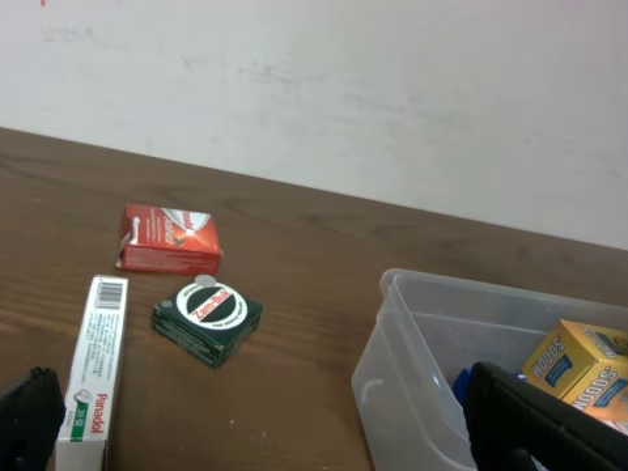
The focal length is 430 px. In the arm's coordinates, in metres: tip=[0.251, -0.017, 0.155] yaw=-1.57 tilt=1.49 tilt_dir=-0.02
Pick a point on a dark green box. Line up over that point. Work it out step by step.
Dark green box: pixel (208, 321)
Where the gripper would land: below the picture
Error right in the picture ≈ 0.003 m
Error up in the picture ≈ 0.176 m
Picture right, in the arm's axes = (cos(yaw), sin(yaw)) = (cos(-1.57), sin(-1.57)) = (0.001, -1.000)
Picture up, in the arm's axes = (-sin(yaw), cos(yaw)) = (1.000, 0.001)
Move = error right × picture right + error up × picture up = 0.003 × (0.001, -1.000) + 0.176 × (1.000, 0.001) = (0.176, -0.003) m
Target = tip + move = (0.251, -0.017) + (0.176, -0.003) = (0.427, -0.020) m
Length of the move = √(0.176² + (-0.003)²) = 0.176 m
Already lined up (within 0.02 m)? 0.176 ≥ 0.02, so no
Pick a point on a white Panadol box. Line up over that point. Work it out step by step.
White Panadol box: pixel (97, 373)
Where the gripper would land: below the picture
Error right in the picture ≈ -0.054 m
Error up in the picture ≈ 0.092 m
Picture right, in the arm's axes = (cos(yaw), sin(yaw)) = (cos(-1.57), sin(-1.57)) = (0.001, -1.000)
Picture up, in the arm's axes = (-sin(yaw), cos(yaw)) = (1.000, 0.001)
Move = error right × picture right + error up × picture up = -0.054 × (0.001, -1.000) + 0.092 × (1.000, 0.001) = (0.092, 0.054) m
Target = tip + move = (0.251, -0.017) + (0.092, 0.054) = (0.343, 0.037) m
Length of the move = √(0.092² + 0.054²) = 0.107 m
Already lined up (within 0.02 m)? 0.107 ≥ 0.02, so no
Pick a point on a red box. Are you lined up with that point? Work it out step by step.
Red box: pixel (169, 238)
Where the gripper would land: below the picture
Error right in the picture ≈ -0.044 m
Error up in the picture ≈ 0.265 m
Picture right, in the arm's axes = (cos(yaw), sin(yaw)) = (cos(-1.57), sin(-1.57)) = (0.001, -1.000)
Picture up, in the arm's axes = (-sin(yaw), cos(yaw)) = (1.000, 0.001)
Move = error right × picture right + error up × picture up = -0.044 × (0.001, -1.000) + 0.265 × (1.000, 0.001) = (0.265, 0.044) m
Target = tip + move = (0.251, -0.017) + (0.265, 0.044) = (0.516, 0.027) m
Length of the move = √(0.265² + 0.044²) = 0.269 m
Lined up (within 0.02 m)? 0.269 ≥ 0.02, so no
